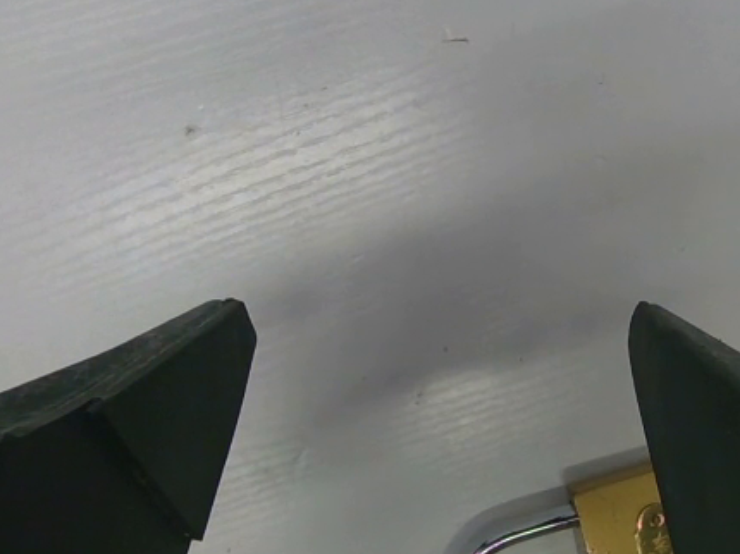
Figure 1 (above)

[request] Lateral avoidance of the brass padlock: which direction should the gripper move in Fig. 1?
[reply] left
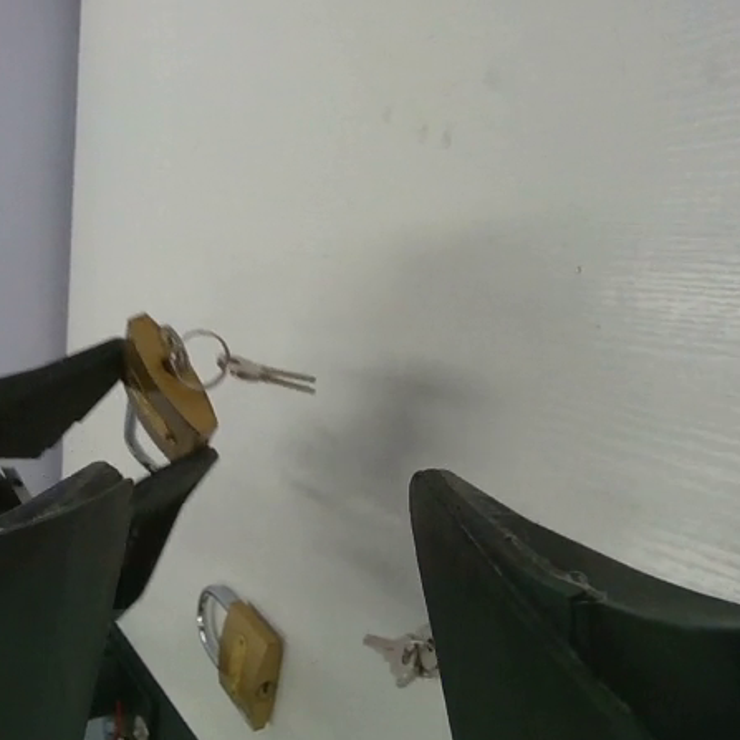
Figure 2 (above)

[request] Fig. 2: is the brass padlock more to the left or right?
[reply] left
